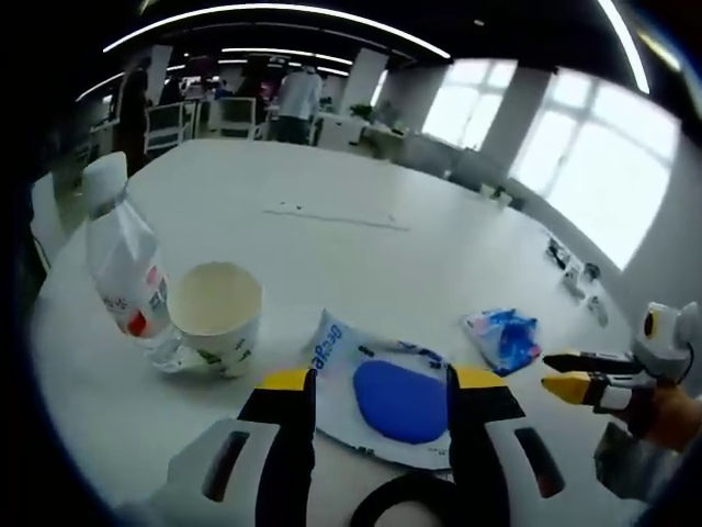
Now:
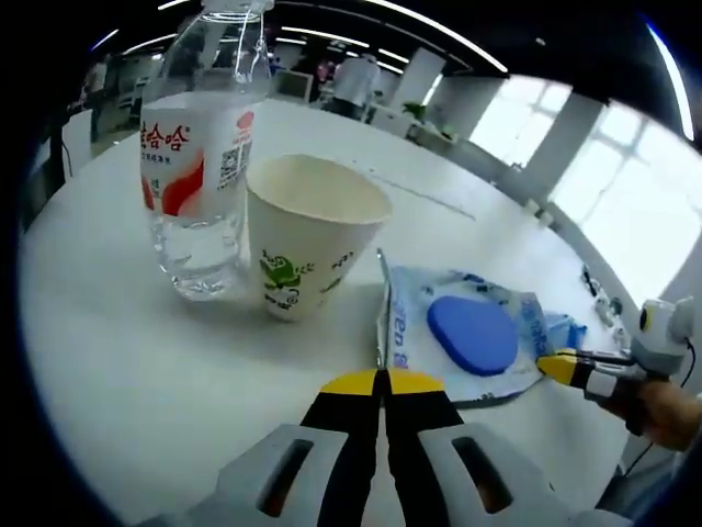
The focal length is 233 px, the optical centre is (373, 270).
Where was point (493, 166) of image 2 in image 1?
[446, 154]
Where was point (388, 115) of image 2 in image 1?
[337, 123]
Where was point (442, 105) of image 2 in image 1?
[391, 101]
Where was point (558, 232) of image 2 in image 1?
[521, 208]
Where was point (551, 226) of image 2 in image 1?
[511, 205]
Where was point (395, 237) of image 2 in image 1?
[315, 282]
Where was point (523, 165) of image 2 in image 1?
[477, 147]
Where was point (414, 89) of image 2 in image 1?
[360, 90]
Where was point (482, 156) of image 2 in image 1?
[434, 146]
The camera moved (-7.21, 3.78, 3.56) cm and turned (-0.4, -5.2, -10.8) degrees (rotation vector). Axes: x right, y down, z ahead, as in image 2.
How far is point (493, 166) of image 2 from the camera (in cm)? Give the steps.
Match in image 1: (446, 154)
Lens distortion: too large to triangulate
Estimated depth ~ 195.0 cm
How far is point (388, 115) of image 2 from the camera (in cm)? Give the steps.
Match in image 1: (337, 123)
Lens distortion: too large to triangulate
Estimated depth ~ 250.6 cm
